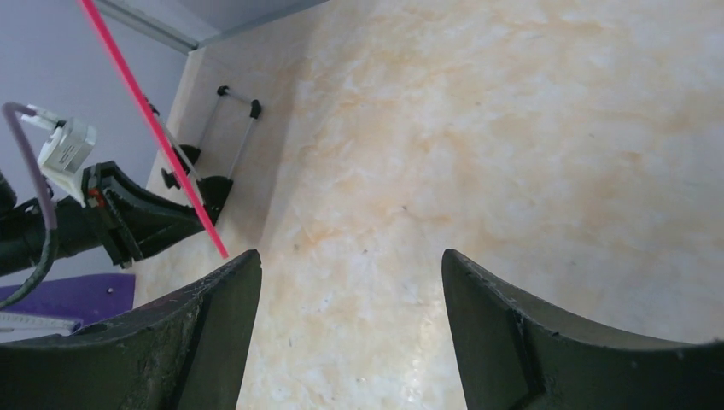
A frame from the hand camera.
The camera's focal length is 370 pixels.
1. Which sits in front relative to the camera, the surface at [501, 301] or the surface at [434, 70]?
surface at [501, 301]
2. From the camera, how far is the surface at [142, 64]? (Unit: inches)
29
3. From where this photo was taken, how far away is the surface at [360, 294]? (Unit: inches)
11
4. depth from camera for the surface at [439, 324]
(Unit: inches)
9
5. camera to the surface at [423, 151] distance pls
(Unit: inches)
10
